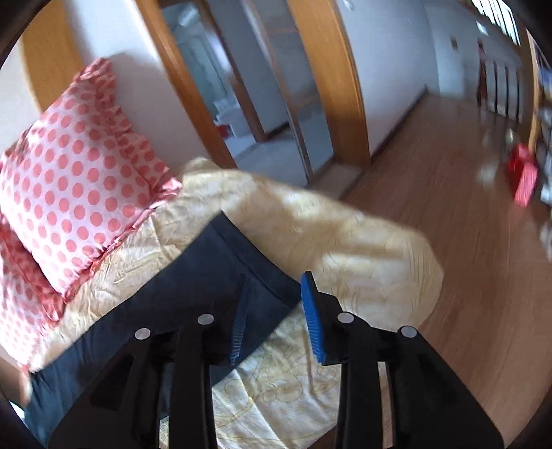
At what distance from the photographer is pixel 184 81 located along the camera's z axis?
1.538ft

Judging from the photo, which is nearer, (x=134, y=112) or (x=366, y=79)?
(x=134, y=112)

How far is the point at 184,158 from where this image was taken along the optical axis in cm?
57.2

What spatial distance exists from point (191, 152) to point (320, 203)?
1.632 feet

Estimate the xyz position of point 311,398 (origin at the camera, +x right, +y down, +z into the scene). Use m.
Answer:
(0.025, 0.125, 0.115)

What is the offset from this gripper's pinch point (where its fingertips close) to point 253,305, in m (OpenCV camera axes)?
(-0.021, 0.035, 0.050)

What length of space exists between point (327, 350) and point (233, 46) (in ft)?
7.734

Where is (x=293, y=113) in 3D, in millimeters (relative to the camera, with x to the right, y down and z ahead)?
(104, -675, 1171)

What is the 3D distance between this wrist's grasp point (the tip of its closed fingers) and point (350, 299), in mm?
71

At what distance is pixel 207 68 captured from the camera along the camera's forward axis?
250.9 centimetres

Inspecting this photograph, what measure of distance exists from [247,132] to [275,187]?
8.405ft

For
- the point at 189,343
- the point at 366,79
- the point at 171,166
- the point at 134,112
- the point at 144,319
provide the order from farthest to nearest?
the point at 366,79, the point at 171,166, the point at 134,112, the point at 144,319, the point at 189,343

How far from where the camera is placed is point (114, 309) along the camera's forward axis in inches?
8.87

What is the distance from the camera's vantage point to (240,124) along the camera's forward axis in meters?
2.509

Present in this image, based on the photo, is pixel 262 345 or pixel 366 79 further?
pixel 366 79

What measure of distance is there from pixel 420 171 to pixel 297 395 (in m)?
1.596

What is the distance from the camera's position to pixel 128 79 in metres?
0.359

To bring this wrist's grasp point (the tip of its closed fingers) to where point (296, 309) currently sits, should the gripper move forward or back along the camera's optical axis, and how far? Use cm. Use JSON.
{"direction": "forward", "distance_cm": 4.0}

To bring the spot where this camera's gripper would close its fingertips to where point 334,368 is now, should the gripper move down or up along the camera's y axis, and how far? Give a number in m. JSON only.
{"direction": "down", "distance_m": 0.068}

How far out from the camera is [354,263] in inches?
7.13

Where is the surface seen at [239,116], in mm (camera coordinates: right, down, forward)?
(-460, -1380, 2434)

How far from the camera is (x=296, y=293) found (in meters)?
0.177

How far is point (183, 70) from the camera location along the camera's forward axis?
1.483 ft

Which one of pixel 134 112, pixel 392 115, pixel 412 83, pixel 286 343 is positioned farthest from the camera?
pixel 412 83

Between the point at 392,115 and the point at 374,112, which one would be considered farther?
the point at 392,115

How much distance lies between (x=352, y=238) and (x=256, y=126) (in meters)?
2.254

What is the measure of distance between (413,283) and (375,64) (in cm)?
156.8
